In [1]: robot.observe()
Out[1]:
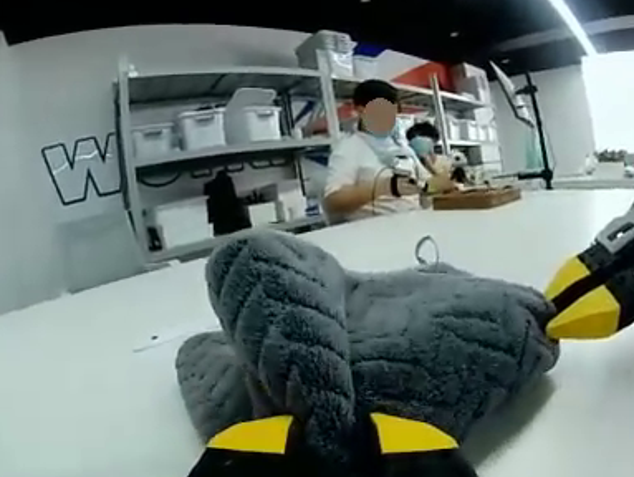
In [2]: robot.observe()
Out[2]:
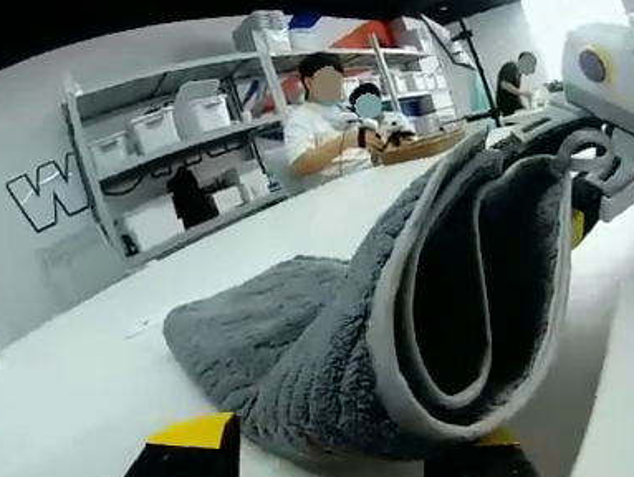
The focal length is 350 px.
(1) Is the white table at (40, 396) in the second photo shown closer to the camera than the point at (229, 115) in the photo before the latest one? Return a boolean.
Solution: True
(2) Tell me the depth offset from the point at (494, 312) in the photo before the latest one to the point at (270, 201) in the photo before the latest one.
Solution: 258 centimetres.
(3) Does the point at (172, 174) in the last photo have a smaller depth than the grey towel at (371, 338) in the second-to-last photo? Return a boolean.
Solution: False
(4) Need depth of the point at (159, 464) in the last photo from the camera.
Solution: 7 centimetres.
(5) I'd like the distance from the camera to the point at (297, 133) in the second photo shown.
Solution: 157 centimetres.
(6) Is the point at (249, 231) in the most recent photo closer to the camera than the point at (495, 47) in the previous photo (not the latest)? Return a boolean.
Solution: True
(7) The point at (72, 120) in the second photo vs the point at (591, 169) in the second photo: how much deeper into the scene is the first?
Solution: 148 centimetres.
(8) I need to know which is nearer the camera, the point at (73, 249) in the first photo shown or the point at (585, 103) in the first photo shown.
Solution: The point at (73, 249) in the first photo shown.
